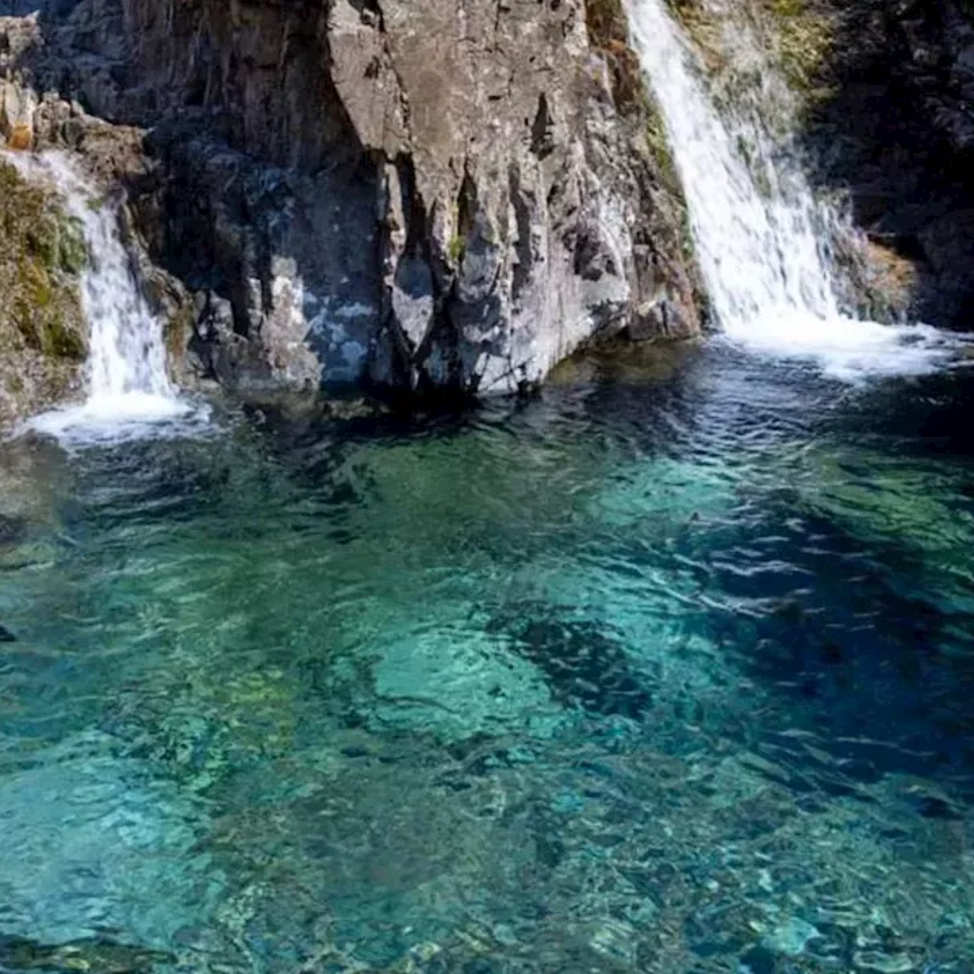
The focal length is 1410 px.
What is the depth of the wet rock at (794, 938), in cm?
878.9
